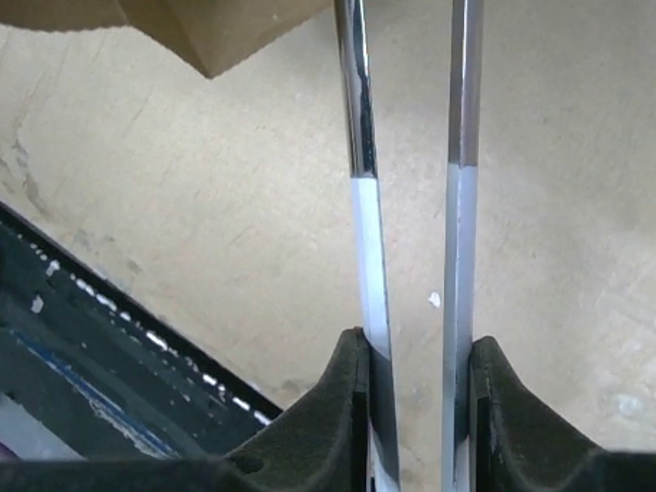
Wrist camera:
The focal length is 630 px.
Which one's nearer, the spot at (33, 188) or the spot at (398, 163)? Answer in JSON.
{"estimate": "spot at (398, 163)"}

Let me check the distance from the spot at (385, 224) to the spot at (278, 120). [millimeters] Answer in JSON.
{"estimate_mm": 61}

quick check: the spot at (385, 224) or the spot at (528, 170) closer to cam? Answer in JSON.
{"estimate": "spot at (528, 170)"}

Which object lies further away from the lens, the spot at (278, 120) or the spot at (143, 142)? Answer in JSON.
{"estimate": "spot at (143, 142)"}

